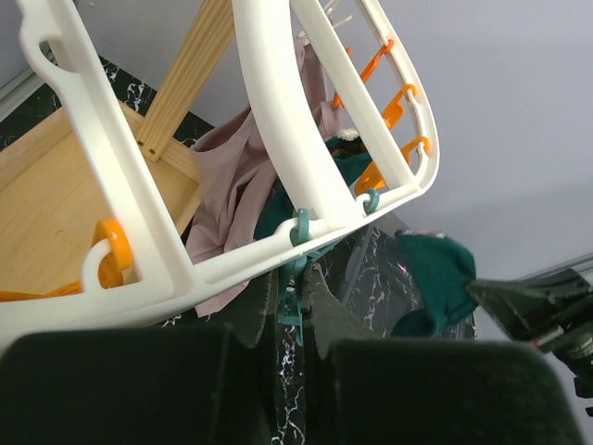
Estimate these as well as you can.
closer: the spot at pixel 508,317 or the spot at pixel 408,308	spot at pixel 508,317
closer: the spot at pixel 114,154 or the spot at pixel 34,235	spot at pixel 114,154
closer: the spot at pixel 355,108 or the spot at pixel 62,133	spot at pixel 355,108
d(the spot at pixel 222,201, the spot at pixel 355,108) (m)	0.34
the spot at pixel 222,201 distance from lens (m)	0.52
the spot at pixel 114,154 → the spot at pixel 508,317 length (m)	0.43
